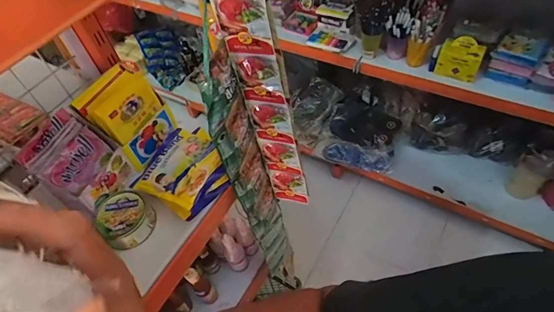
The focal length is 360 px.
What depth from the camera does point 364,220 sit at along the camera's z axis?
5.254 ft

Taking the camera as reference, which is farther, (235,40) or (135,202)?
(135,202)

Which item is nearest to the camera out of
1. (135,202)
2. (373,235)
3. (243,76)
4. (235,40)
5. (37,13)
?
(37,13)

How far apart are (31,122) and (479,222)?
1.403 m

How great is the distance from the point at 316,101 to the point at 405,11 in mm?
496

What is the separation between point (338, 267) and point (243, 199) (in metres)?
1.232

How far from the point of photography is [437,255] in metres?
1.506

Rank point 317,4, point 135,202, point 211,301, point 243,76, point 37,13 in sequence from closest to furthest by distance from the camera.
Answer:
1. point 37,13
2. point 243,76
3. point 135,202
4. point 211,301
5. point 317,4

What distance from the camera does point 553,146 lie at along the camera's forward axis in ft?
4.400

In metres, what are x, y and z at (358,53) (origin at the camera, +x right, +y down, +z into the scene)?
(0.279, -0.350, 1.226)

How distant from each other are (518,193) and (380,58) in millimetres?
739

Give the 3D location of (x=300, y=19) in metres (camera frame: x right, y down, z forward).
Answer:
(0.083, -0.490, 1.288)

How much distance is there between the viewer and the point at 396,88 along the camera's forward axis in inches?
56.47

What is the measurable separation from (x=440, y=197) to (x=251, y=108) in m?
1.108

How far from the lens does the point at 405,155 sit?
1440mm

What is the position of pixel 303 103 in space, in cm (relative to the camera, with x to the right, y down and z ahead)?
(11.3, -22.0, 151.5)

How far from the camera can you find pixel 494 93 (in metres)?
1.122

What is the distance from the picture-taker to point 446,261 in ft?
4.936

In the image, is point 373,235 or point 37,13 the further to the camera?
point 373,235

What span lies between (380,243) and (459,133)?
1.909 ft

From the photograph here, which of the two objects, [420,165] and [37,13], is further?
[420,165]

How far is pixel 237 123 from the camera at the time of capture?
51.4cm

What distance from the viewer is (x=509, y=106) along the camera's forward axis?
110.2cm
